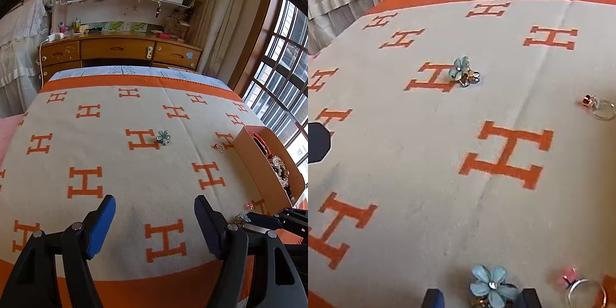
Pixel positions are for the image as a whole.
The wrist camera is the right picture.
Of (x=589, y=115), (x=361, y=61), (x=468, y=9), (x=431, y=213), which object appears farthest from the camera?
(x=468, y=9)

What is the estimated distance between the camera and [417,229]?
159 mm

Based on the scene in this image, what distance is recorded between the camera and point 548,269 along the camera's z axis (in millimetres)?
126

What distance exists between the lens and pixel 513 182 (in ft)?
0.54

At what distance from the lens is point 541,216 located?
14.5cm

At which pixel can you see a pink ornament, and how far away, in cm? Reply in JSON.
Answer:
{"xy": [584, 294], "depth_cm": 11.3}

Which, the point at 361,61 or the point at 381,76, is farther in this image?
the point at 361,61

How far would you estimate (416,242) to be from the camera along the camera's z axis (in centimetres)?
15.4

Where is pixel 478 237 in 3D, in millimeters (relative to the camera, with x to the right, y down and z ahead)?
(8, 40, 146)

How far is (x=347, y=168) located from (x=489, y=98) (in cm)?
11.1

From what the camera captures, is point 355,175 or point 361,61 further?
point 361,61

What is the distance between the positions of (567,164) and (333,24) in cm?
157.0

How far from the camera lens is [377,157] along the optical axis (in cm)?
20.9

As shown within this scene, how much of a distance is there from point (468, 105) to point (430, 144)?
0.04m

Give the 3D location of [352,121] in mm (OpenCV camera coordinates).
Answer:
(-92, -30, 252)

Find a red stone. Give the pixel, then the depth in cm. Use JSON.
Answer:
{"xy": [599, 108], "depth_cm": 18.7}

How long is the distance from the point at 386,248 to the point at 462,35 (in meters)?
0.23

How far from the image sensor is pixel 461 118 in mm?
213

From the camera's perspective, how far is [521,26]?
0.30m
